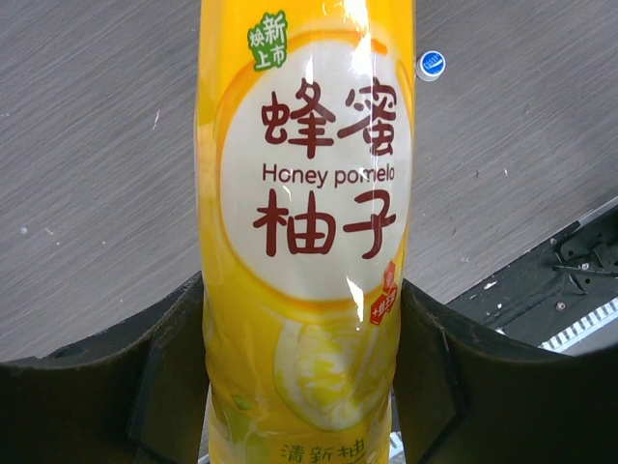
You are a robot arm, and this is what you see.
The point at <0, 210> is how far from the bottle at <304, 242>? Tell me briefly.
Approximately 52.4 cm.
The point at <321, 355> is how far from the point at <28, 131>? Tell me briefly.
Approximately 51.3 cm.
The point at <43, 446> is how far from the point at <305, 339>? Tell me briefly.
Approximately 5.0 cm.
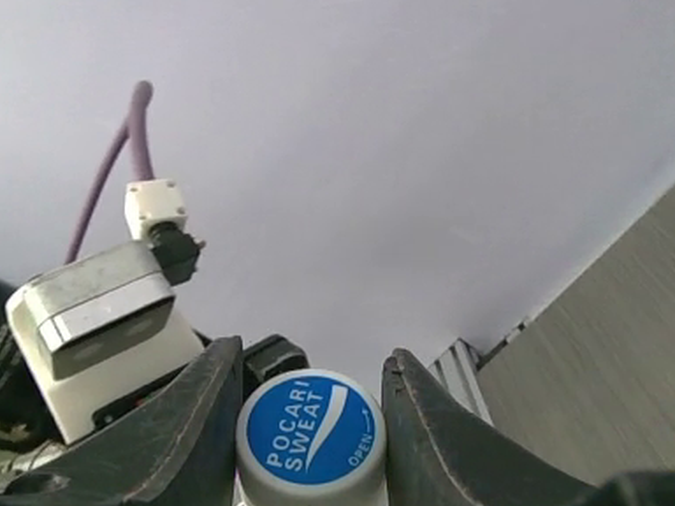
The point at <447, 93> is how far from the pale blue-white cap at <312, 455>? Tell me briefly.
Approximately 68.1 cm.
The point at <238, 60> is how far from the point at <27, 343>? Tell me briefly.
Approximately 54.9 cm.
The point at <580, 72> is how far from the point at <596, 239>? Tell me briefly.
Approximately 20.4 cm.
